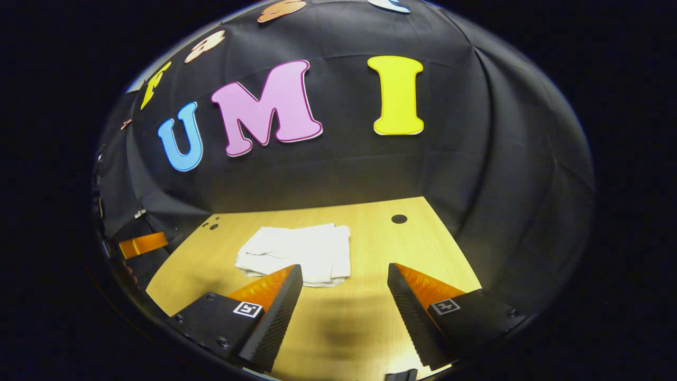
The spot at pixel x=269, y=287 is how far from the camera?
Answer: It's roughly 0.100 meters from the lens.
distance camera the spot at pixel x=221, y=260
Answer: The depth is 0.458 meters.
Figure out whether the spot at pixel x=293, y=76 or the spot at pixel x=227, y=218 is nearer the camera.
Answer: The spot at pixel x=293, y=76 is nearer the lens.
